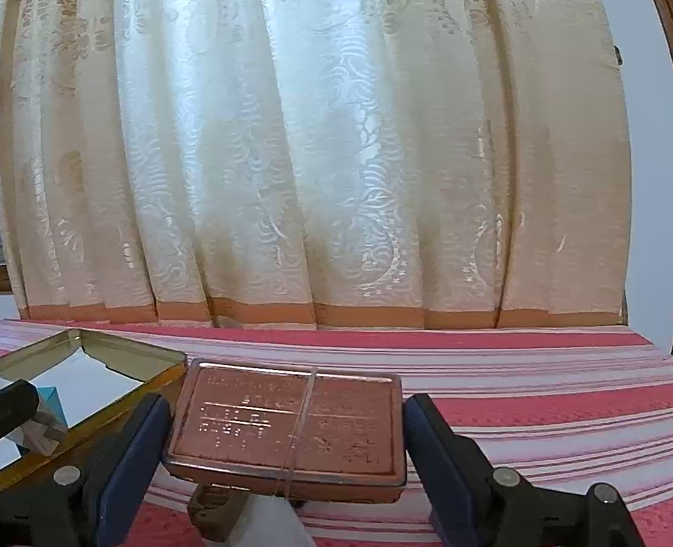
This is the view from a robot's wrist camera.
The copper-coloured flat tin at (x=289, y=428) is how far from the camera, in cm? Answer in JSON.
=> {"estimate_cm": 10.7}
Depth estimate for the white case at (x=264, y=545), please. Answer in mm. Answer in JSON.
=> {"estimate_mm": 152}
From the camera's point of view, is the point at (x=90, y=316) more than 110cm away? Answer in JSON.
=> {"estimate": false}
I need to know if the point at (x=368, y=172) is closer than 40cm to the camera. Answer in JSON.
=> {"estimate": false}
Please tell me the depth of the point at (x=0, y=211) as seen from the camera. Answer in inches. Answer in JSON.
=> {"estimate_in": 19.3}
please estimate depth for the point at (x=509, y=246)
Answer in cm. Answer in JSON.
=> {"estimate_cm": 49.3}
